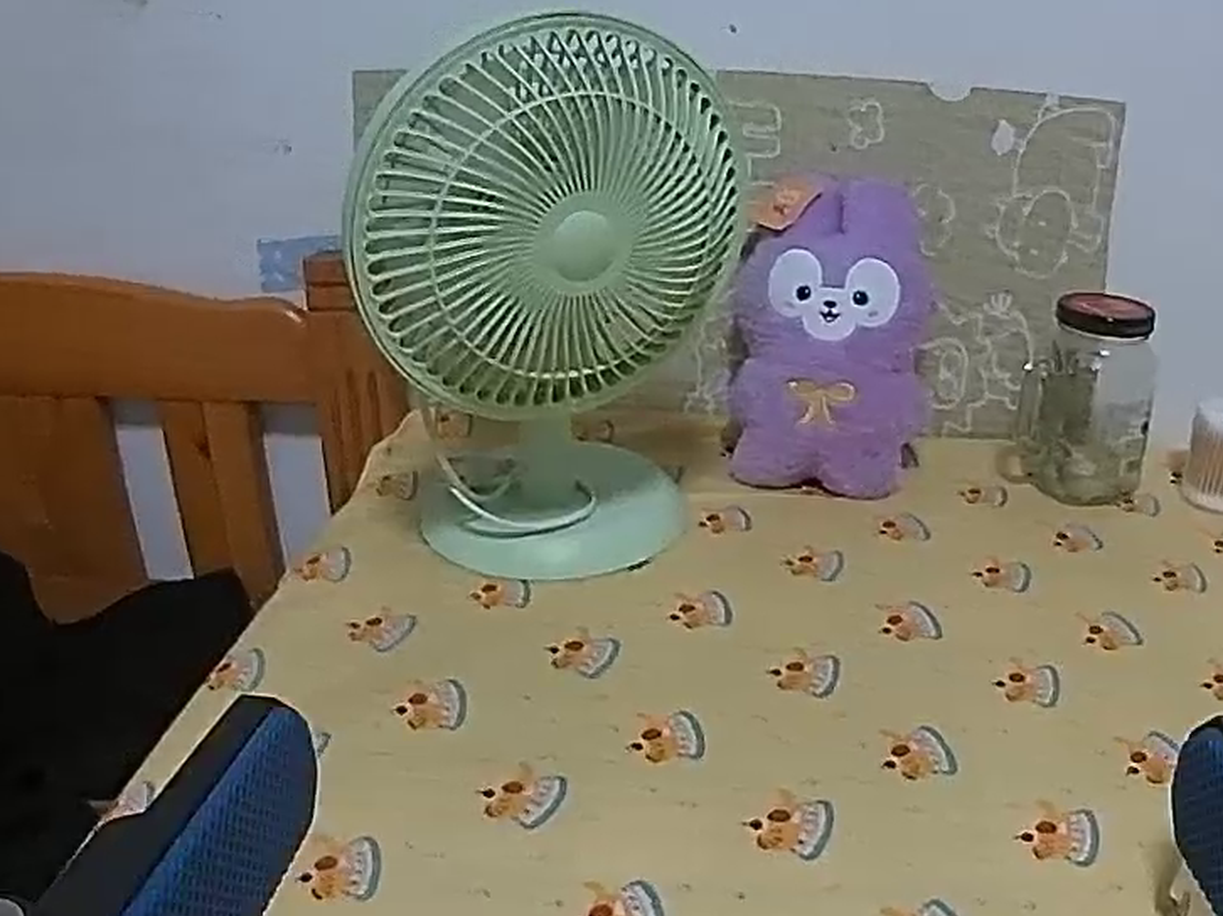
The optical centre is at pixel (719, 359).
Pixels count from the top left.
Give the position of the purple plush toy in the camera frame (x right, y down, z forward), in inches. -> (2.5, -2.9, 27.5)
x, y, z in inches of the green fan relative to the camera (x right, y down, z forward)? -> (-3.6, -3.6, 19.0)
